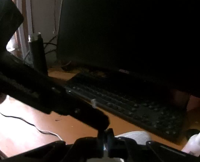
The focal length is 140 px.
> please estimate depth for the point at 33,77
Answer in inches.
3.4 inches
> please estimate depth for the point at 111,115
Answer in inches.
15.7 inches
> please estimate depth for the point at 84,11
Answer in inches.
15.8 inches
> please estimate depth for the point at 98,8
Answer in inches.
14.8 inches
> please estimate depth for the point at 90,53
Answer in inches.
17.0 inches
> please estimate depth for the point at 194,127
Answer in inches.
13.4 inches
